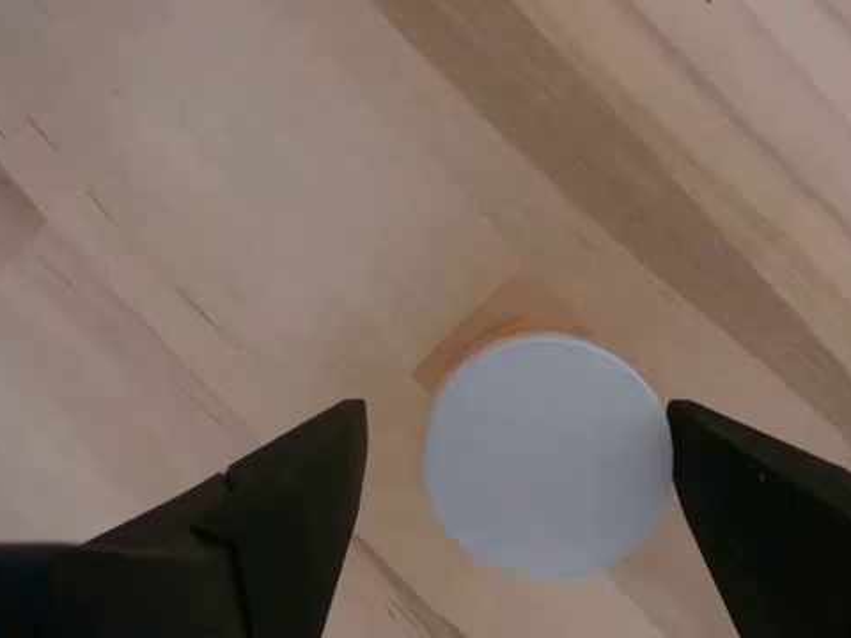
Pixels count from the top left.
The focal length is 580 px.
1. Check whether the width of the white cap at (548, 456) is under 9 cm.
yes
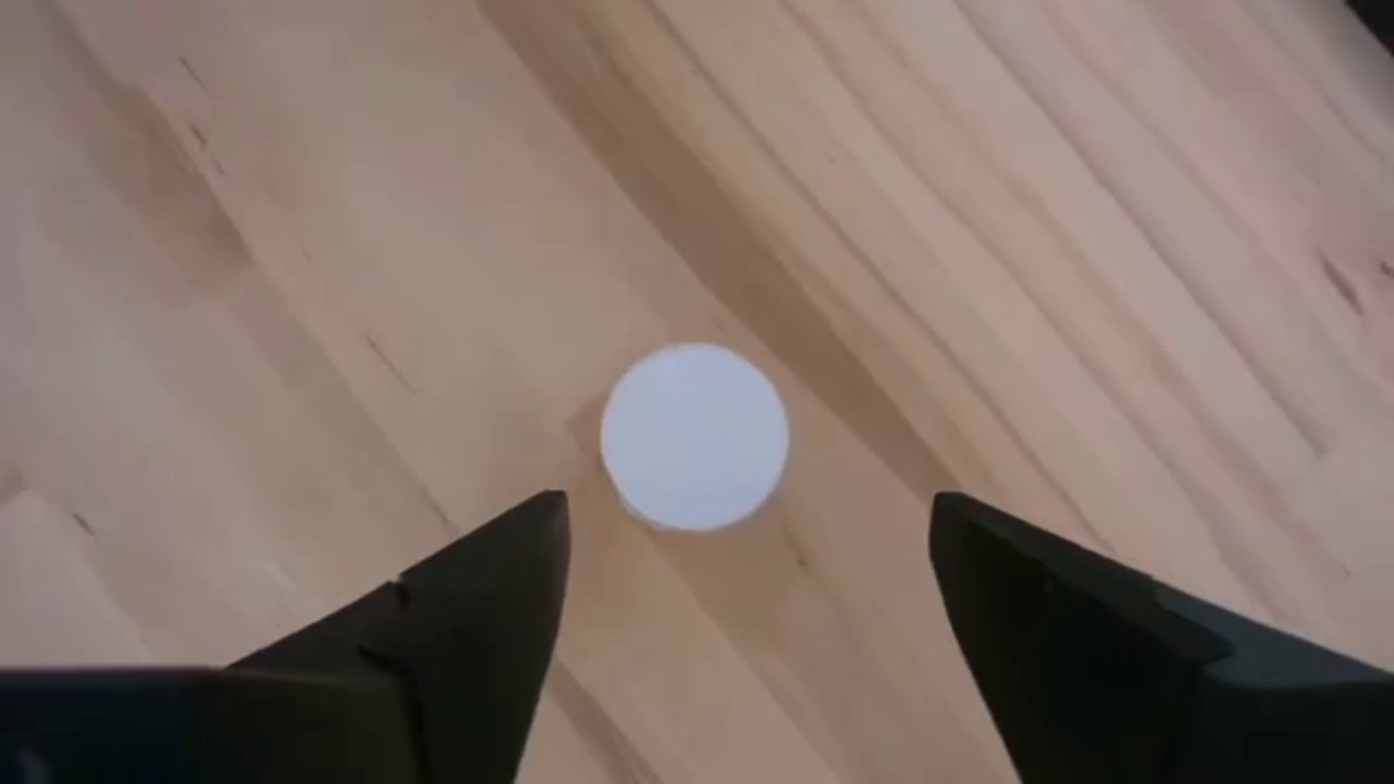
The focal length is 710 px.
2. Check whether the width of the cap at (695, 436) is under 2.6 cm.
no
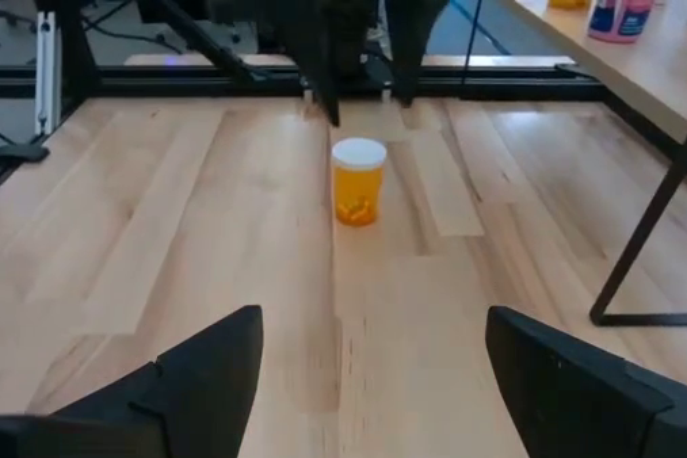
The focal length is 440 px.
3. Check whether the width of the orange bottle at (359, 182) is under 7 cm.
yes
